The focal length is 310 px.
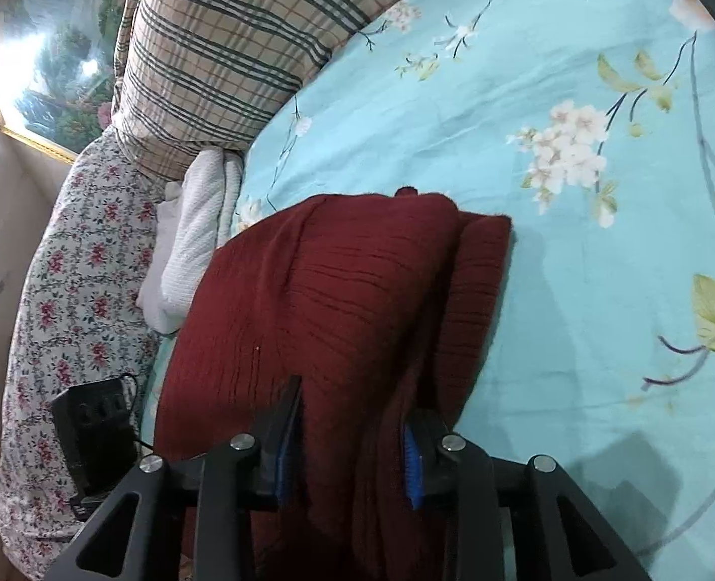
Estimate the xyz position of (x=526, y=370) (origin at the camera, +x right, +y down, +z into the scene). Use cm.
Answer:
(7.1, 3.3, 11.2)

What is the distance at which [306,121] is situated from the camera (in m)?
0.35

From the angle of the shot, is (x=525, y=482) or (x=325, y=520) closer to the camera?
(x=525, y=482)

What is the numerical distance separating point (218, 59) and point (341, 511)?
497 mm

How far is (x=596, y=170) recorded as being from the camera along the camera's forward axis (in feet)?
0.36

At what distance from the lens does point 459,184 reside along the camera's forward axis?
169 mm

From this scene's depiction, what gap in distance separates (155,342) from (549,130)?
76.3cm

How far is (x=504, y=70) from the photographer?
0.15 metres

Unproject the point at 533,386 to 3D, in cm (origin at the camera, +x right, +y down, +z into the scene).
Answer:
(7.3, 3.8, 10.7)

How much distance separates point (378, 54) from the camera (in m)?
0.25

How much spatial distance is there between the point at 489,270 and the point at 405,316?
0.05 metres

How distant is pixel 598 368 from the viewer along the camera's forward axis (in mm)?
90

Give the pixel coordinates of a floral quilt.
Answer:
[78,276]

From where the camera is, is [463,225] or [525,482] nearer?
[525,482]

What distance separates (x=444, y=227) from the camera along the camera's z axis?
0.419 ft

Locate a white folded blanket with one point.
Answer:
[199,235]

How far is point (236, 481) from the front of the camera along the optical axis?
5.9 centimetres

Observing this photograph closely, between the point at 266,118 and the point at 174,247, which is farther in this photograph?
the point at 174,247

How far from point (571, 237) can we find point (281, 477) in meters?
0.15

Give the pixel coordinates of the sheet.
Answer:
(602, 175)
